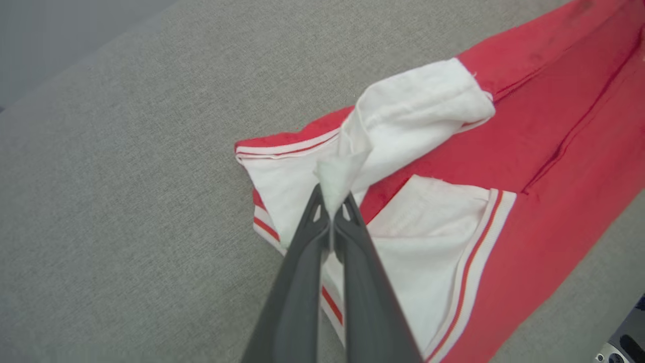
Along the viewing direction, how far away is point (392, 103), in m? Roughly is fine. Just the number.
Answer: 0.13
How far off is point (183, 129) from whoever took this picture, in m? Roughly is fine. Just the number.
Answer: 0.20
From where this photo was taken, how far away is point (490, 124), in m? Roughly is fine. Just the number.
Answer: 0.19
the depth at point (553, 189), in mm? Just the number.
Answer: 172
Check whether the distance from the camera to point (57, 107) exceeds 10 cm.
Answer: Yes
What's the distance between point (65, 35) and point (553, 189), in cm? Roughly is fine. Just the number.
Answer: 66
